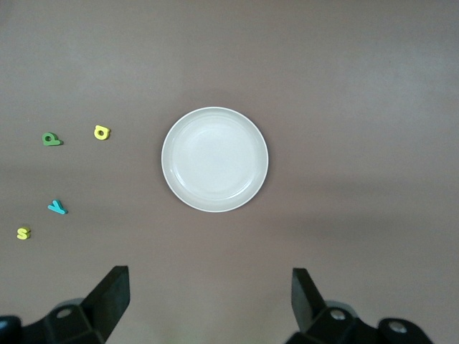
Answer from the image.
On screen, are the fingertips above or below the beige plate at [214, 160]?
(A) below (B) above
A

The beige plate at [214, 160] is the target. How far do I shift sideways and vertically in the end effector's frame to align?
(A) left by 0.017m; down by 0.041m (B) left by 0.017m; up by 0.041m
B

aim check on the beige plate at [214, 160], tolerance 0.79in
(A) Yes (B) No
B

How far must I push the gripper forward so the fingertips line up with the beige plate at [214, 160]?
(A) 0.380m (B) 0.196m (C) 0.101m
A

